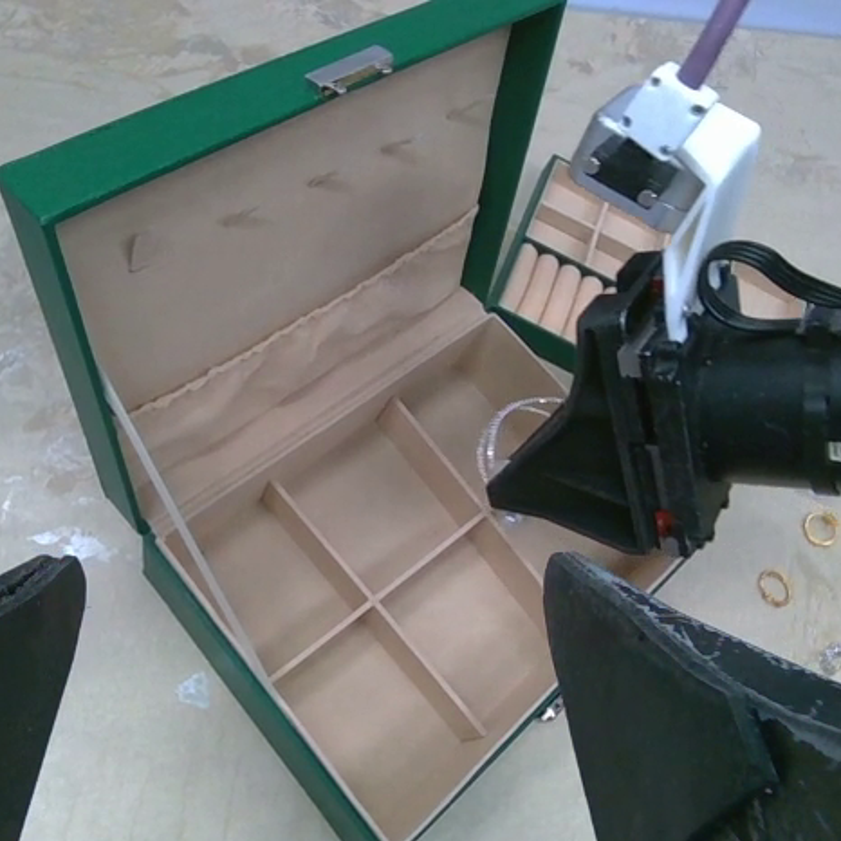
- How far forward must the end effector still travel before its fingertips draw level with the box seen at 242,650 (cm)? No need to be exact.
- 7 cm.
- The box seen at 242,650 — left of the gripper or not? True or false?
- True.
